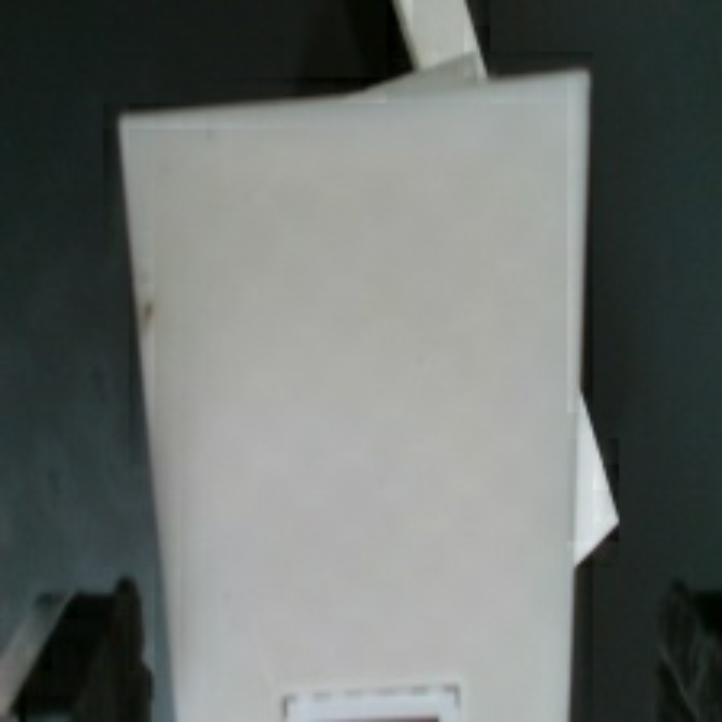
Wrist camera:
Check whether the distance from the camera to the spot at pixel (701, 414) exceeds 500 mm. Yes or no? no
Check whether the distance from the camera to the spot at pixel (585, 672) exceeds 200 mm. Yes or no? yes
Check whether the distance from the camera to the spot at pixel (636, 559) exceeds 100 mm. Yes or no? yes
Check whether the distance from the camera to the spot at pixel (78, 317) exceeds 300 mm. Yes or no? no
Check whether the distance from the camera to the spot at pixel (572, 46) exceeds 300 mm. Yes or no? no
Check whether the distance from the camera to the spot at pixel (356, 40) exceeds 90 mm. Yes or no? yes
